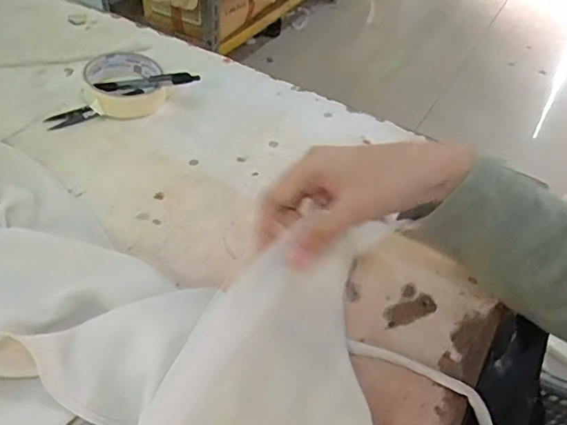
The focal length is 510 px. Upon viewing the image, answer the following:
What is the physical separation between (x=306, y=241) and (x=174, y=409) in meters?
0.127

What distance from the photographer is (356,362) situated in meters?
0.357

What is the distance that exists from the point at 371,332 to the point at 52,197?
0.290 meters

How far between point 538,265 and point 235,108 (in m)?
0.338

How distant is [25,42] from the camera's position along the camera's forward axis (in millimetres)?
613

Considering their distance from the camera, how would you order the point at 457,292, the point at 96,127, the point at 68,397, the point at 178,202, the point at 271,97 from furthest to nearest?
the point at 271,97 > the point at 96,127 > the point at 178,202 > the point at 457,292 > the point at 68,397

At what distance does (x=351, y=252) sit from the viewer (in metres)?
0.343

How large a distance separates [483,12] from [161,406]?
2.687 metres

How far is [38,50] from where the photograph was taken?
2.001ft

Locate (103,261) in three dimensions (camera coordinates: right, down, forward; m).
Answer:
(-0.134, 0.037, 0.374)

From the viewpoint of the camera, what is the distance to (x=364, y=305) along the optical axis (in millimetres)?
390

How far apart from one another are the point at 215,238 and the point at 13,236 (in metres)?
0.152

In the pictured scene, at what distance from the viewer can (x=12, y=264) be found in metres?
0.359

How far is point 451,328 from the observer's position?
0.385 meters

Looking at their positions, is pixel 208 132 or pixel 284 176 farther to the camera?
pixel 208 132

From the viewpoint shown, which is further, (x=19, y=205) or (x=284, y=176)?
(x=19, y=205)

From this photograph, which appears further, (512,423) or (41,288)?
(512,423)

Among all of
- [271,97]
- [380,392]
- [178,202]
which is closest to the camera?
[380,392]

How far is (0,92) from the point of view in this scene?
0.536 metres

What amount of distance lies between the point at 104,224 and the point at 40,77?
0.833 ft

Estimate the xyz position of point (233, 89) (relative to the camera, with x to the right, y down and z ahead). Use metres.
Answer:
(-0.056, -0.139, 0.571)

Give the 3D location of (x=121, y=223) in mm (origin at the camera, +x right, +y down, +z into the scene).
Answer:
(-138, 10, 426)

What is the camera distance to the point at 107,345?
1.045 feet
